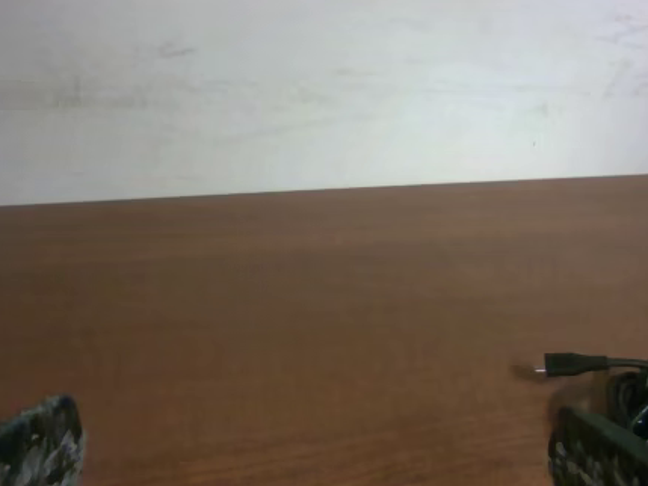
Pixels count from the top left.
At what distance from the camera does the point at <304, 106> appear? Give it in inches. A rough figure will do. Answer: 23 in.
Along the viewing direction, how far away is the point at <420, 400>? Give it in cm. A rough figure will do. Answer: 33 cm.
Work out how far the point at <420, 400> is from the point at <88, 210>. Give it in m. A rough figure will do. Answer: 0.45 m.
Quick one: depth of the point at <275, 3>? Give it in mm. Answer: 535 mm.
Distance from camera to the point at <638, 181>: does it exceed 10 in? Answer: Yep.
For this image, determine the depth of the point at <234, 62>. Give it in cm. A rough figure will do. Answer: 56 cm.
